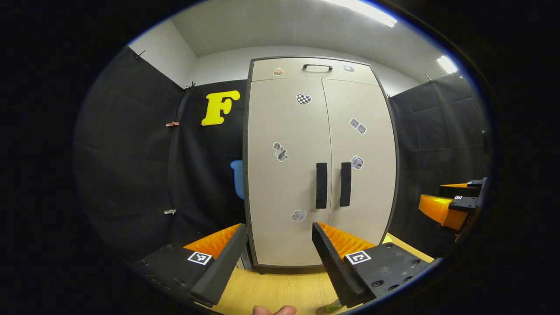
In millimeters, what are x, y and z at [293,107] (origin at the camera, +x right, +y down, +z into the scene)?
(46, -192, 419)

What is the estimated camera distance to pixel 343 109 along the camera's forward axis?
1.285 ft

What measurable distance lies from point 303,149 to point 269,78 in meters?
0.333

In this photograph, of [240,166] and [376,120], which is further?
[240,166]

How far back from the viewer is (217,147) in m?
0.954

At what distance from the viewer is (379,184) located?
35.5 centimetres

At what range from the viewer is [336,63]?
0.413 meters

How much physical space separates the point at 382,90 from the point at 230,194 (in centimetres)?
111.9

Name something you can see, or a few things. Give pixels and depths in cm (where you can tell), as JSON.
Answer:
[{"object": "bottle", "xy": [329, 309]}, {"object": "pale wooden desk", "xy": [271, 291]}, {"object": "cabinet", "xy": [321, 161], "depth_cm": 39.2}]

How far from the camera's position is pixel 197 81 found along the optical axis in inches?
39.70

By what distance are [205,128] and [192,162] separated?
1.029 feet

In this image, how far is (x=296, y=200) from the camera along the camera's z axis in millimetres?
401

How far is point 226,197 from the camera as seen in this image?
3.055ft

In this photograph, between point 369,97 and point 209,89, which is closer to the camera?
point 369,97

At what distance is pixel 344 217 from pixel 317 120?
358 millimetres

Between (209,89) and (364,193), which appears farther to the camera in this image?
(209,89)

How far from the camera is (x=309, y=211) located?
1.289ft

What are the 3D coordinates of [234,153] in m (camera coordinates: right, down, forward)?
(-0.316, -0.051, 0.960)
